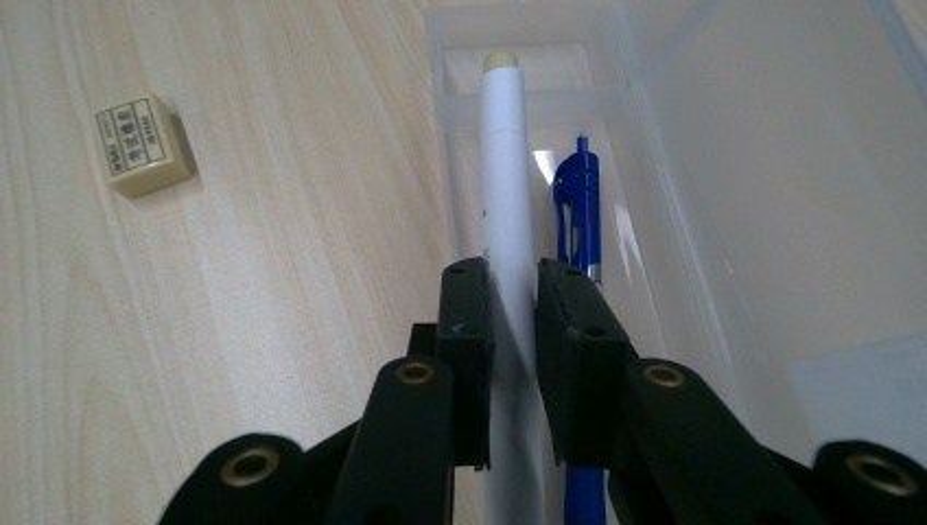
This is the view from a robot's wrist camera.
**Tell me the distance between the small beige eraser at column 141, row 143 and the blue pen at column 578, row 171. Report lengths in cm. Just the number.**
15.2

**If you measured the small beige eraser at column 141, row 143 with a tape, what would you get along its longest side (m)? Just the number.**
0.033

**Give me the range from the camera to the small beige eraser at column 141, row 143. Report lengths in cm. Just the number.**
16.2

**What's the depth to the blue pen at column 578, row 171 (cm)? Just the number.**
16.9

